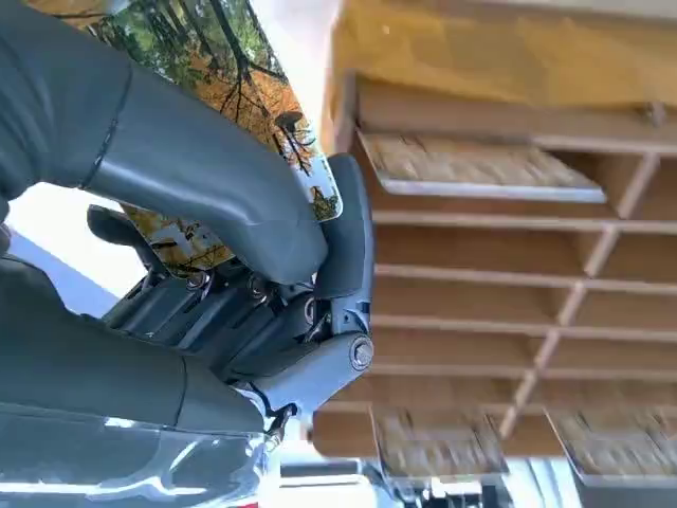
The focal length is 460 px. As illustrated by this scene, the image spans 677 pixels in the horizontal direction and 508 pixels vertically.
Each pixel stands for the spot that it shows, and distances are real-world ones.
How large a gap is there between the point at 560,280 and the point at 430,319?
0.053m

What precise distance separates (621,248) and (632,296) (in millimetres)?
32

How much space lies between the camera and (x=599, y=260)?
0.178m

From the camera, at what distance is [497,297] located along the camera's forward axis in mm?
201

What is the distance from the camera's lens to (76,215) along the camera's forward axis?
313 mm

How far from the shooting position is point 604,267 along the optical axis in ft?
0.607

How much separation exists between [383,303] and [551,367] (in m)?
0.089

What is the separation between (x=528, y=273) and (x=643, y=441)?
0.116 m

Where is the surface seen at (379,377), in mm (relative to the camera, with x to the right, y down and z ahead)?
(20, 62, 230)

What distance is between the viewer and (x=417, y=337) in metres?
0.214

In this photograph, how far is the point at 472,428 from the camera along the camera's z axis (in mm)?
217

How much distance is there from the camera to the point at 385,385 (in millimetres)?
228

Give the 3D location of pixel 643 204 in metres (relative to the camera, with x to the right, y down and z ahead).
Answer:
(0.111, -0.018, 0.167)

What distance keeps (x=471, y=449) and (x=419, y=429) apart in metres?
0.024

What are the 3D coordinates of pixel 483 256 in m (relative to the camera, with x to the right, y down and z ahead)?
(0.058, 0.001, 0.185)

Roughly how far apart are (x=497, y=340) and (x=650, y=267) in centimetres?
7.0

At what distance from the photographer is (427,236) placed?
0.189 meters

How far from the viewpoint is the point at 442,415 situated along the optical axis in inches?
8.71
